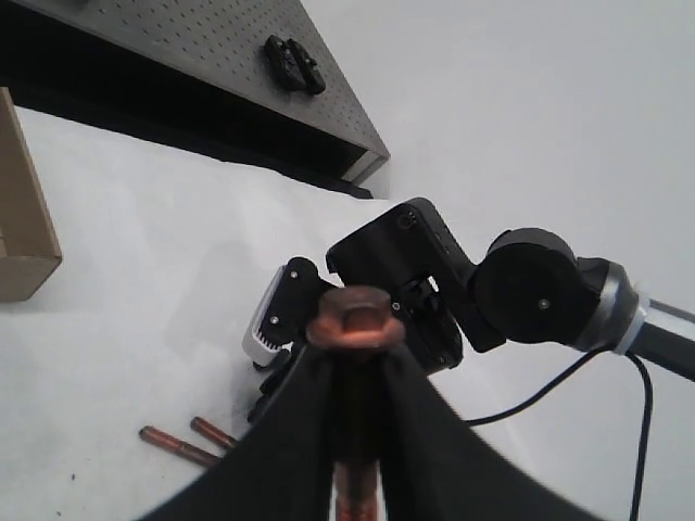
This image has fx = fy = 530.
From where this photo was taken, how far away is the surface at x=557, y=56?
30.5 in

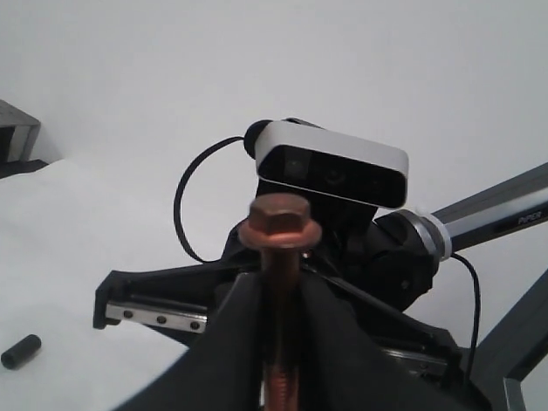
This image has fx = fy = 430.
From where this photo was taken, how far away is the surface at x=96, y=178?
32.3 in

